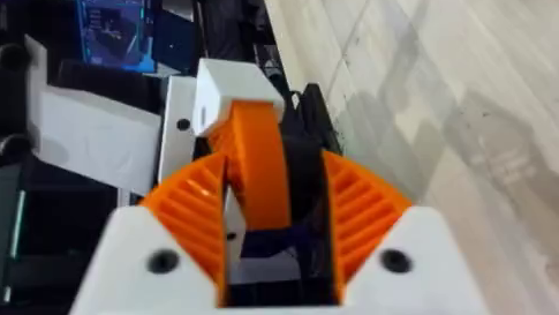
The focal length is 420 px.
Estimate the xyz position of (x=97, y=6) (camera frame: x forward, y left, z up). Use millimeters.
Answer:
(1638, 721, 598)

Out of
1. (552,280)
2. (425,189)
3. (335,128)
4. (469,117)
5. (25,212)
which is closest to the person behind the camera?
(552,280)

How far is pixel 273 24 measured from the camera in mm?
653

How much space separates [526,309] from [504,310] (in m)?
0.015

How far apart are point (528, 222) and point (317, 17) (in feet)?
1.146

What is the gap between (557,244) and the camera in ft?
0.733

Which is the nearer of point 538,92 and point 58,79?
point 538,92

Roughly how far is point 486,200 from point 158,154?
0.216m

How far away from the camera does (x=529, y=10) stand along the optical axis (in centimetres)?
24.2

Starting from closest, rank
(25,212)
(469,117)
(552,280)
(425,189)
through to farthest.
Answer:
(552,280) → (469,117) → (425,189) → (25,212)

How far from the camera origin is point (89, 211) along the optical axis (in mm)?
3752

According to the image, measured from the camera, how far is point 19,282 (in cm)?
339.1

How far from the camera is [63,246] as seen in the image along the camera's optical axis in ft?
11.760

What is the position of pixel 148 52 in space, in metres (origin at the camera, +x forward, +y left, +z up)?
(1.836, 0.580, 0.463)

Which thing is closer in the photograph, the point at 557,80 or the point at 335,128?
the point at 557,80

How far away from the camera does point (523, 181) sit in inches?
9.54

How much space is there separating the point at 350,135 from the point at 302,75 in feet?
0.493

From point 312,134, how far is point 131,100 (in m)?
0.216

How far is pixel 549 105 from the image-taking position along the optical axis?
23.0 cm

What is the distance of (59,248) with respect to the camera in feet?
11.691

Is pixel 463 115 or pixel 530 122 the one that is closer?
pixel 530 122

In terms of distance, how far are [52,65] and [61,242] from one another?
12.461ft

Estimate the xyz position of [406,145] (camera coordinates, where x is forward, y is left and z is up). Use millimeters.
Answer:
(343, -102, 9)
